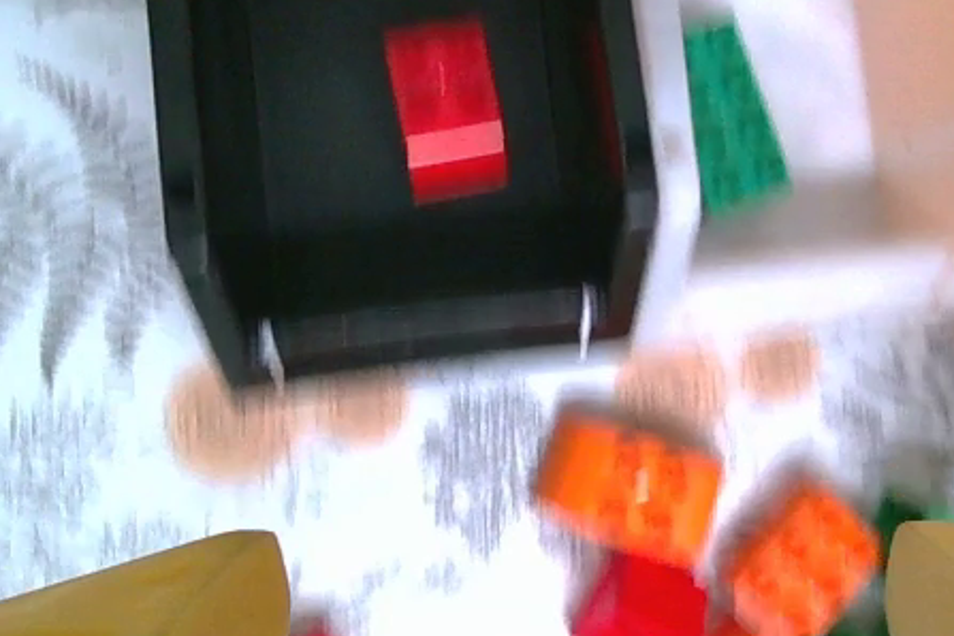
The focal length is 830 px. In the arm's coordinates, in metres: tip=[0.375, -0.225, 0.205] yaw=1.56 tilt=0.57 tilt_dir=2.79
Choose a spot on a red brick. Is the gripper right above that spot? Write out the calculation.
Red brick: pixel (447, 109)
Where the gripper would land: (463, 407)
Error right in the picture ≈ -0.007 m
Error up in the picture ≈ 0.095 m
Picture right, in the arm's axes = (cos(yaw), sin(yaw)) = (cos(1.56), sin(1.56)) = (0.011, 1.000)
Picture up, in the arm's axes = (-sin(yaw), cos(yaw)) = (-1.000, 0.011)
Move = error right × picture right + error up × picture up = -0.007 × (0.011, 1.000) + 0.095 × (-1.000, 0.011) = (-0.095, -0.006) m
Target = tip + move = (0.375, -0.225) + (-0.095, -0.006) = (0.280, -0.231) m
Length of the move = √((-0.095)² + (-0.006)²) = 0.095 m
Lined up (within 0.02 m)? 0.095 ≥ 0.02, so no
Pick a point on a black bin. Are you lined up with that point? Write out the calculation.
Black bin: pixel (415, 319)
Where the gripper would land: (463, 407)
Error right in the picture ≈ -0.016 m
Error up in the picture ≈ 0.030 m
Picture right, in the arm's axes = (cos(yaw), sin(yaw)) = (cos(1.56), sin(1.56)) = (0.011, 1.000)
Picture up, in the arm's axes = (-sin(yaw), cos(yaw)) = (-1.000, 0.011)
Move = error right × picture right + error up × picture up = -0.016 × (0.011, 1.000) + 0.030 × (-1.000, 0.011) = (-0.030, -0.016) m
Target = tip + move = (0.375, -0.225) + (-0.030, -0.016) = (0.345, -0.241) m
Length of the move = √((-0.030)² + (-0.016)²) = 0.034 m
Lined up (within 0.02 m)? 0.034 ≥ 0.02, so no
